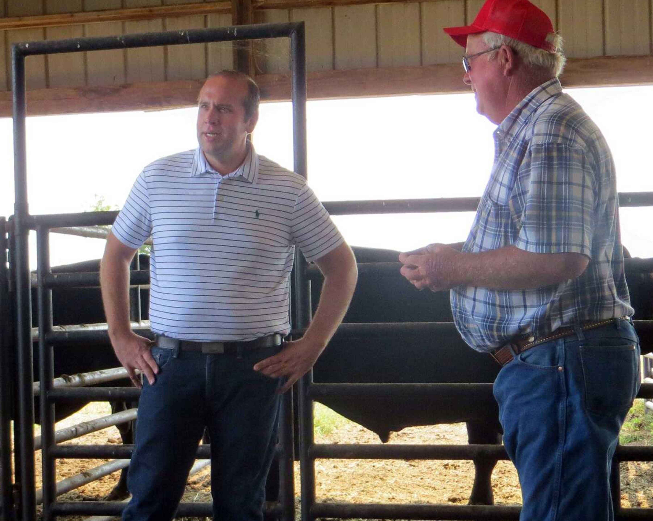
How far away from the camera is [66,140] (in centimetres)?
1816

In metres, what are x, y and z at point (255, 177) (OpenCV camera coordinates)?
(-0.18, -0.21, 1.88)

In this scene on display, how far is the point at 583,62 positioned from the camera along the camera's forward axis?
6.84m

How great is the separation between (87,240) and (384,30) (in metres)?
3.68

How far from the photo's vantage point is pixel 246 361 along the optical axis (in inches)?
71.3

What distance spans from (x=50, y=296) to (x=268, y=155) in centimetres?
889

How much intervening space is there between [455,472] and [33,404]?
2.44 meters

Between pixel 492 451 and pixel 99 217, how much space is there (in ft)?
4.66

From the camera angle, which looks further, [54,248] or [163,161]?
[54,248]

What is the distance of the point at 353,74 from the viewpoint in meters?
7.11

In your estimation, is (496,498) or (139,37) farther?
(496,498)

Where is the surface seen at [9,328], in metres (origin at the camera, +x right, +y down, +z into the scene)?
(-1.06, 0.23, 2.48)

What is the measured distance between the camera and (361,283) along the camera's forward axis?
3.14 metres

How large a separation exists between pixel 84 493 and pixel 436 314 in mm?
2118

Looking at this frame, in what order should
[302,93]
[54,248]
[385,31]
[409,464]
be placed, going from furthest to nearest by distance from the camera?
[54,248]
[385,31]
[409,464]
[302,93]

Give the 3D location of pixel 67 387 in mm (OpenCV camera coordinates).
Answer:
(-960, 469, 2733)

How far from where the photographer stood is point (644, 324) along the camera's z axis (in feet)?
6.99

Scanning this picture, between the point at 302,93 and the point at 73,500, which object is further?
the point at 73,500

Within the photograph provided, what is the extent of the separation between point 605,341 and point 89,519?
2443 millimetres

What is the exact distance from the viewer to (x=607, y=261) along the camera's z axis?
4.59ft

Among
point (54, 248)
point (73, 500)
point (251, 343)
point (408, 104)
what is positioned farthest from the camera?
point (408, 104)

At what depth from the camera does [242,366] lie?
1.80 m

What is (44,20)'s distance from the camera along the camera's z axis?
7741mm
